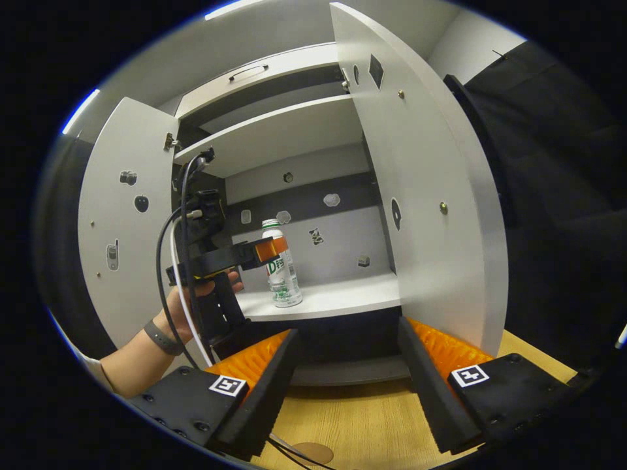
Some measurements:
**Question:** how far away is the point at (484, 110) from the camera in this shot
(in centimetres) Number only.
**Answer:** 58

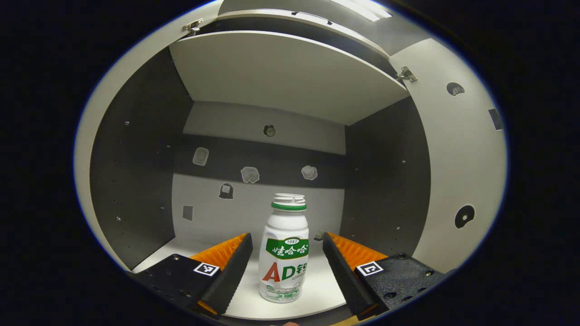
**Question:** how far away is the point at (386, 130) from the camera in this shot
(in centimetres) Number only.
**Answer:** 28

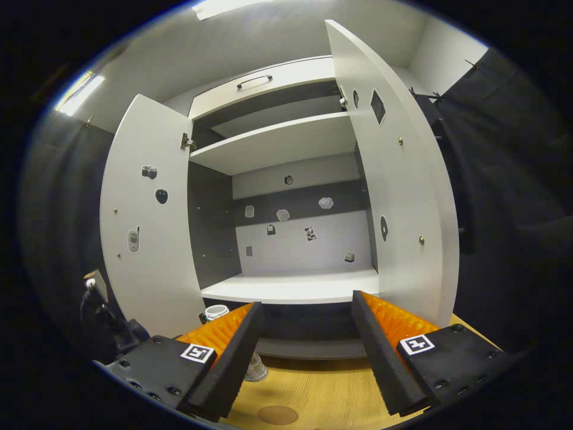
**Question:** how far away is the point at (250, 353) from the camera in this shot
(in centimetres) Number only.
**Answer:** 9

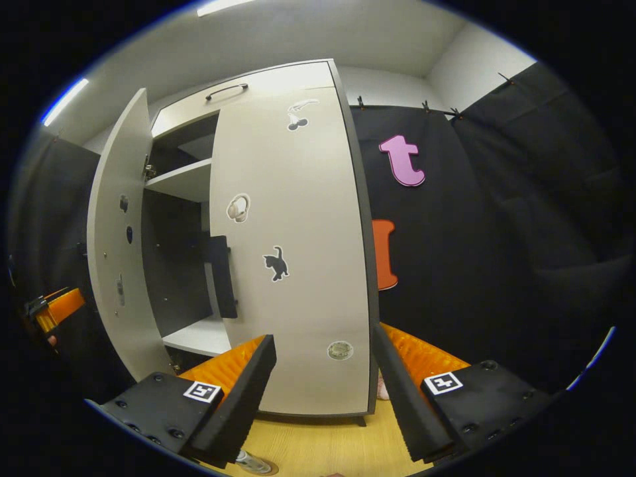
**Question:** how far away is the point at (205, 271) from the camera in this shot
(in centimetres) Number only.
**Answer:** 69

